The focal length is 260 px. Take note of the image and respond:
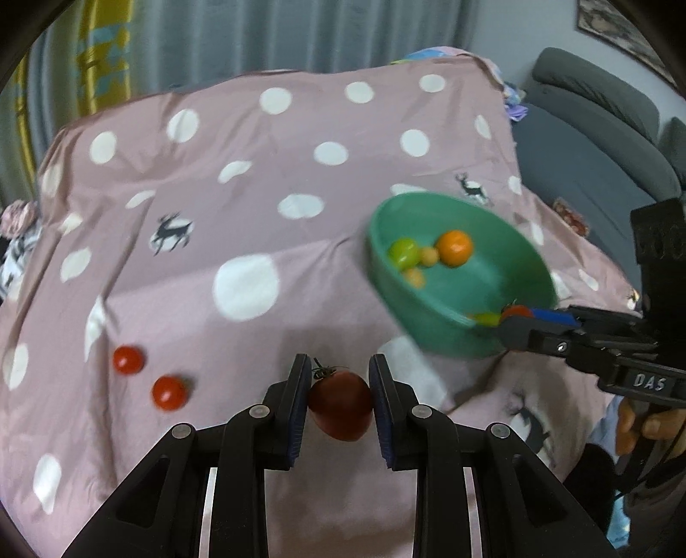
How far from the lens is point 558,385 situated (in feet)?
0.68

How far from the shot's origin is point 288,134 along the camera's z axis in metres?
0.47

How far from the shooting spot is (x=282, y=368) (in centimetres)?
21.3

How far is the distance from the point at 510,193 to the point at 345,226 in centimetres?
48.0

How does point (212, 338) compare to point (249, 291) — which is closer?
point (212, 338)

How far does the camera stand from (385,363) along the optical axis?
0.11m

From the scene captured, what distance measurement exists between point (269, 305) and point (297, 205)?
0.616ft

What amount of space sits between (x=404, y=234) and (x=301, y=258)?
0.13 m

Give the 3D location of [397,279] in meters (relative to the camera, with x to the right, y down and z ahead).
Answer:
(0.041, -0.010, 0.191)

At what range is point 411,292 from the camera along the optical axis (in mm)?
182

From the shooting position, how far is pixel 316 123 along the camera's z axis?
0.48 m

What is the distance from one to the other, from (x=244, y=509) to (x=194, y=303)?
229mm

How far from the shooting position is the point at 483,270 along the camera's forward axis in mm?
311

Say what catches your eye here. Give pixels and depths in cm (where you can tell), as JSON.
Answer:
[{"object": "pink dotted cloth", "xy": [257, 172], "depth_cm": 42.4}, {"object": "grey sofa", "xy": [600, 142]}, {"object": "dark red tomato", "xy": [341, 406], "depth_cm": 10.1}, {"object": "bowl", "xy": [442, 326], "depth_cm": 18.7}]

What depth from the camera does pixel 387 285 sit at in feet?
0.72

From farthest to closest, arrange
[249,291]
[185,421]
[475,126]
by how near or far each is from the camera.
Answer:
[475,126] → [249,291] → [185,421]

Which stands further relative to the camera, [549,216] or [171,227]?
[549,216]

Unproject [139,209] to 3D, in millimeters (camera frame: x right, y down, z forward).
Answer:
(-354, -147, 347)
